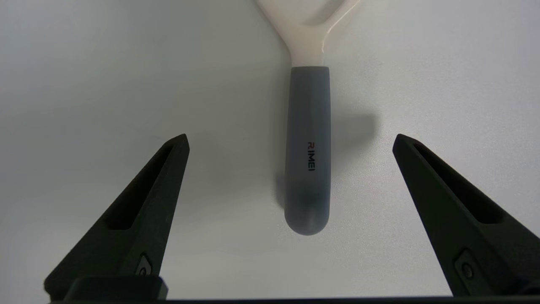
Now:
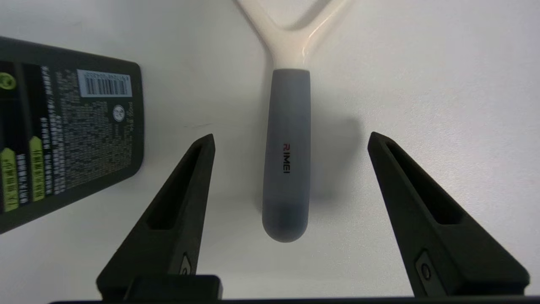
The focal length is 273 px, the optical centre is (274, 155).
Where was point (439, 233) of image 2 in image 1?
on the gripper
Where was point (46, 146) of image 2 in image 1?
out of view
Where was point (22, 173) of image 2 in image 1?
out of view
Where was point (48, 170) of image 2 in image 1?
out of view
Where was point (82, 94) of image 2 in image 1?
out of view
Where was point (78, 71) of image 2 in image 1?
out of view
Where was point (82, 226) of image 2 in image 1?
out of view
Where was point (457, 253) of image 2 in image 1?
on the gripper
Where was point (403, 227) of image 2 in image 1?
on the gripper
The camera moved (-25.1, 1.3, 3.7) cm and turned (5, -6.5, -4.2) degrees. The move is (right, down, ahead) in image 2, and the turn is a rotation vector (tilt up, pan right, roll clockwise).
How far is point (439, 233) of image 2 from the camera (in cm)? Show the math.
Match in image 1: it moves with the camera, so can't triangulate
Depth by eye ≈ 7.2 cm
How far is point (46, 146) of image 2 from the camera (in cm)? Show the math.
Match in image 1: out of view, so can't triangulate
Depth by eye ≈ 9.7 cm
